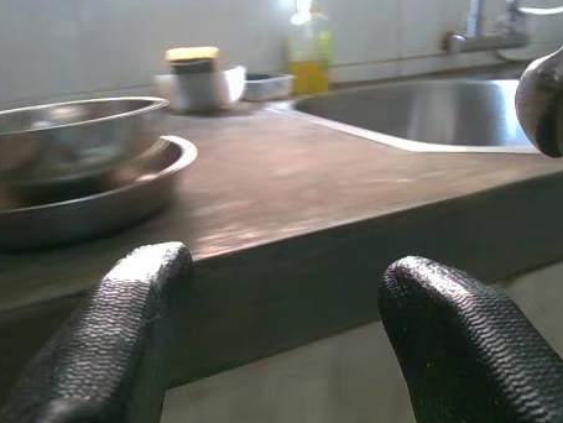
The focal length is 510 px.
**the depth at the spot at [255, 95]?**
The spot at [255, 95] has a depth from the camera of 758 mm.

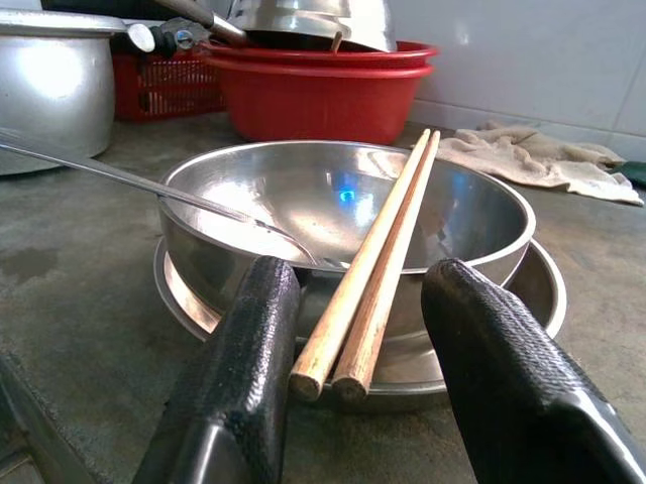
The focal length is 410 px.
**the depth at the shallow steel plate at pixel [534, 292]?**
The shallow steel plate at pixel [534, 292] has a depth from the camera of 185 mm.

